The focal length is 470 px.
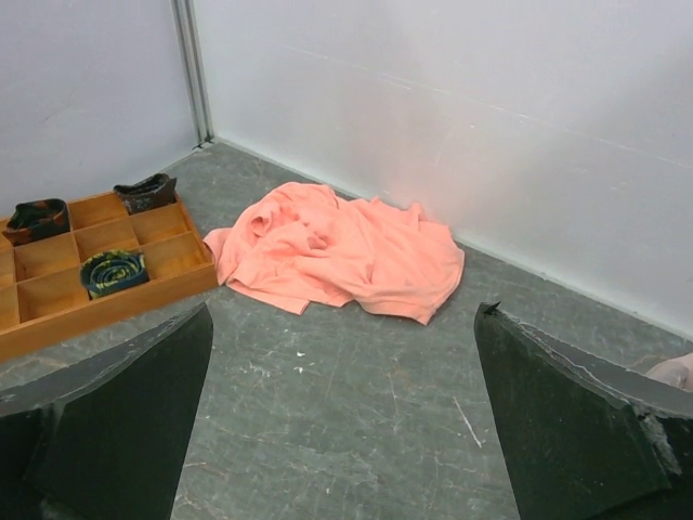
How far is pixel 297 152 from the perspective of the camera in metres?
0.968

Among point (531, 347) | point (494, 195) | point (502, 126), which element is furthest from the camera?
point (494, 195)

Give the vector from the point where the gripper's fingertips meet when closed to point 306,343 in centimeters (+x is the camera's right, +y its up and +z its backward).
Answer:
(-5.3, -9.9, -49.8)

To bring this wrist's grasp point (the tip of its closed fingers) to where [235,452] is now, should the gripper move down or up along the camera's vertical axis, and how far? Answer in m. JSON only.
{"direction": "down", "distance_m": 0.202}

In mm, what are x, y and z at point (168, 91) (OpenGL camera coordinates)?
(-371, 351, -972)

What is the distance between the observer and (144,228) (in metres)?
0.783

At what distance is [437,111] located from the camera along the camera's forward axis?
74.4 cm

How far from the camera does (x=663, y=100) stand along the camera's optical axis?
0.568 meters

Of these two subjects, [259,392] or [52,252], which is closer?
[259,392]

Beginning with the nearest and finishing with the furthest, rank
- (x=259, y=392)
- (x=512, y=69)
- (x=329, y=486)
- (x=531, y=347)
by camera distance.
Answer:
(x=531, y=347), (x=329, y=486), (x=259, y=392), (x=512, y=69)

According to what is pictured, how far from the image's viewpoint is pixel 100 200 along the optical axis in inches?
31.49

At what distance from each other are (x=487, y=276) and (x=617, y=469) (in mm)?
713

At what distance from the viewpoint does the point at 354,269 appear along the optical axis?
0.713 metres

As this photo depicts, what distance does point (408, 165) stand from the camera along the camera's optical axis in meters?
0.831

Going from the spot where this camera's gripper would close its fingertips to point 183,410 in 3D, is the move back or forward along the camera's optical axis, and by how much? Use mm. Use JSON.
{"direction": "back", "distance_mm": 27}

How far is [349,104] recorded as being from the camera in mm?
832

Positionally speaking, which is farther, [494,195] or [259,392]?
[494,195]

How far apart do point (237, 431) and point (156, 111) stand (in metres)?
0.712

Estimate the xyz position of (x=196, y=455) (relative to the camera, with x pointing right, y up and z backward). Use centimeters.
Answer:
(-17.0, -22.2, -52.9)

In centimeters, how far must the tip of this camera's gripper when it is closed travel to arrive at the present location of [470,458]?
46.6

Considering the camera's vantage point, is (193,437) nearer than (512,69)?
Yes

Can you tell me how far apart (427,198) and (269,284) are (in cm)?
33.0

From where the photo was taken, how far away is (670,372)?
30.1 centimetres

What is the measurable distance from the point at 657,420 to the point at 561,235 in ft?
2.430

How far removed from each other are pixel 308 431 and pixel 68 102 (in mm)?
697

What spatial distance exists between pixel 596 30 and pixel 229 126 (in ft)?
2.424

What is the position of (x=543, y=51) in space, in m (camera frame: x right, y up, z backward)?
(0.260, 0.276, -0.615)
